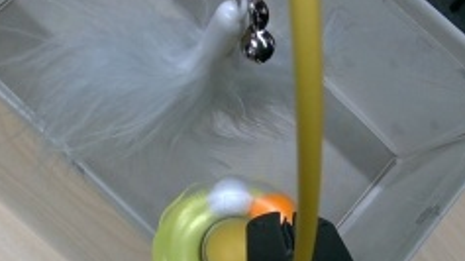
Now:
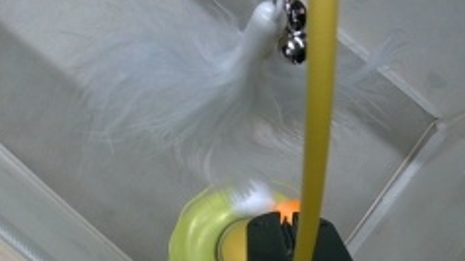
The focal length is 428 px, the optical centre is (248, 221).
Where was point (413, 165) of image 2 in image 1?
[376, 188]
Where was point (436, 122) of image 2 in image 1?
[395, 158]
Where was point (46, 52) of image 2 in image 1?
[106, 77]
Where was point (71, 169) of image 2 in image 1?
[120, 170]
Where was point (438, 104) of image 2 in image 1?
[397, 145]
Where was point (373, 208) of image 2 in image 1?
[345, 218]
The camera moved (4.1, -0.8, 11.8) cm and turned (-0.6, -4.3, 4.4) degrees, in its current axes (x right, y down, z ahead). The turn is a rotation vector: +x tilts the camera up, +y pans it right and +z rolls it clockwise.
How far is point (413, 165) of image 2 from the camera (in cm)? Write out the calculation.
Same point in image 1: (376, 188)
Lens distortion: small
Without the rotation = (376, 188) rotated by (0.6, 4.3, -4.4) degrees = (409, 171)
Parallax in y = 171 - 165 = 6 px, too small to triangulate
Depth by eye: about 37.4 cm
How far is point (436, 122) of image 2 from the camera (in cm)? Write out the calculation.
Same point in image 1: (395, 158)
Lens distortion: small
Without the rotation = (395, 158) rotated by (0.6, 4.3, -4.4) degrees = (427, 139)
Parallax in y = 139 - 122 = 17 px
Pixels from centre = 139 - 221 = -82 px
Depth = (focal length * move down - pixels from centre * move ahead) / parallax = (428 * (-0.8) - (-82) * 11.8) / 17 = (-342.4 - (-967.6)) / 17 = 625.2 / 17 = 36.8 cm
